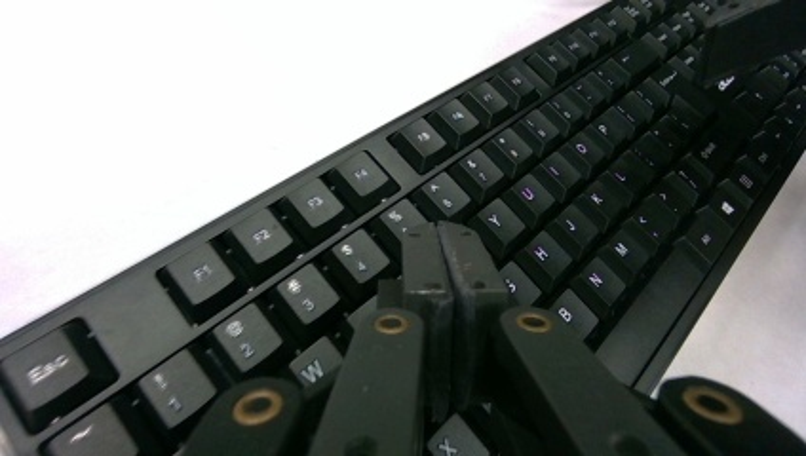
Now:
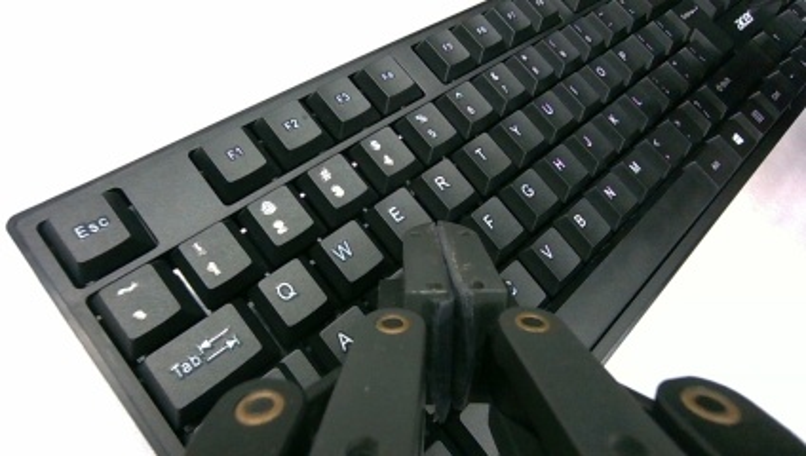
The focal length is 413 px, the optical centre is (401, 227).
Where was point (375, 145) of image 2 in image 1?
[347, 250]
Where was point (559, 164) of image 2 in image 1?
[541, 254]
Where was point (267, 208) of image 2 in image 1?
[233, 329]
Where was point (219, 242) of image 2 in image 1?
[182, 372]
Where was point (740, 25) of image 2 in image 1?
[721, 86]
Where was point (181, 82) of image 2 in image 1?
[157, 184]
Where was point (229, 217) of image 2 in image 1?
[193, 341]
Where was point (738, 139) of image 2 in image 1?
[728, 208]
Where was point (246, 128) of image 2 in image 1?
[214, 241]
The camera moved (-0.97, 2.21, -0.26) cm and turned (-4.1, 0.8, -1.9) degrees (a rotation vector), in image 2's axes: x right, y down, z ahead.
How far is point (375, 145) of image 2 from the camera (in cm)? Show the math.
Match in image 1: (347, 250)
Lens distortion: small
Corrected for the turn = (347, 250) rotated by (4.1, -0.8, 1.9) degrees = (341, 219)
Disparity in y = 219 − 145 = 74 px
Pixels from centre = 219 − 227 = -8 px
Depth = (focal length × move down − pixels from centre × move ahead) / disparity = (413 × 2.21 − (-8) × (-0.26)) / 74 = (912.73 − 2.08) / 74 = 910.65 / 74 = 12.3 cm
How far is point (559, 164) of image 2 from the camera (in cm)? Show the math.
Match in image 1: (541, 254)
Lens distortion: small
Corrected for the turn = (541, 254) rotated by (4.1, -0.8, 1.9) degrees = (534, 229)
Disparity in y = 229 − 164 = 65 px
Pixels from centre = 229 − 227 = 2 px
Depth = (focal length × move down − pixels from centre × move ahead) / disparity = (413 × 2.21 − 2 × (-0.26)) / 65 = (912.73 − (-0.52)) / 65 = 913.25 / 65 = 14.1 cm
